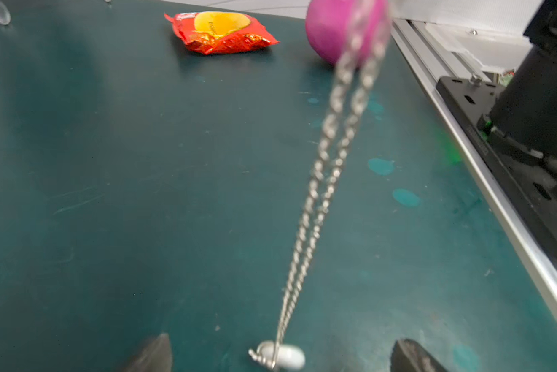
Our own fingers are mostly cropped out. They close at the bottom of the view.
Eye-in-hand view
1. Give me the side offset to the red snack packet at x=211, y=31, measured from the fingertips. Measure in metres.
left: 0.071
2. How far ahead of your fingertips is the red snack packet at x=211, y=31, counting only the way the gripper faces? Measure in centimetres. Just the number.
26.0
